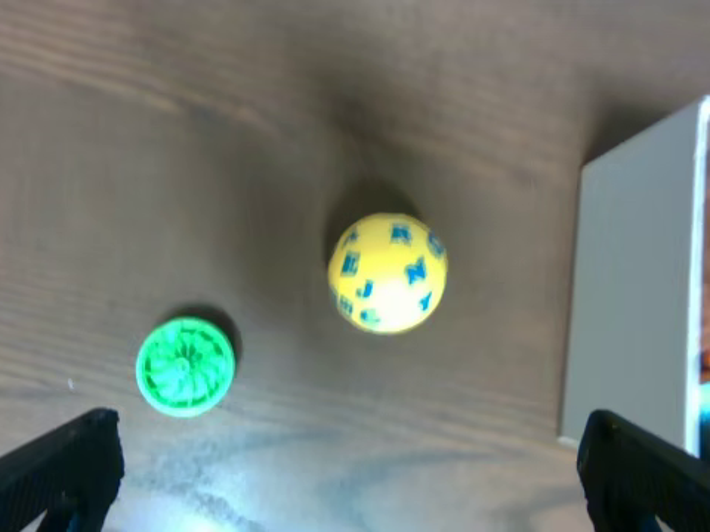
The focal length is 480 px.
1. Which one's further back, point column 315, row 328 or point column 372, row 240?
point column 315, row 328
2. What's the camera depth reading for point column 36, row 460, in cm? Round it. Leave out the unit.
7
3. depth of point column 377, row 395
[cm] Round it. Leave out the unit.
29
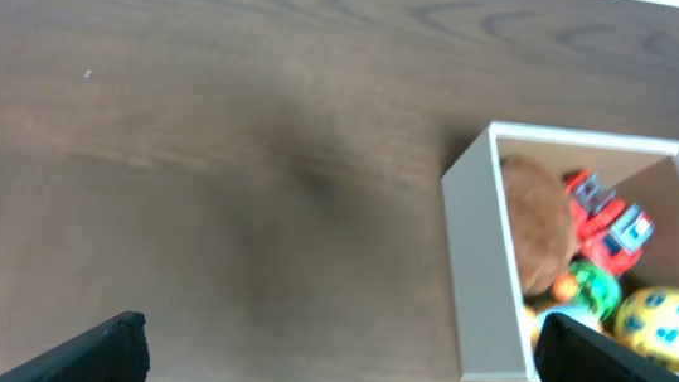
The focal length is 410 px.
4. Which one's further back, point column 596, row 10 or point column 471, row 116?
point column 596, row 10
5. What's the camera depth reading for point column 211, row 173, in cm? Round it. Leave out the unit.
38
6. depth of point column 17, row 314
[cm] Round it. Leave out the unit.
30
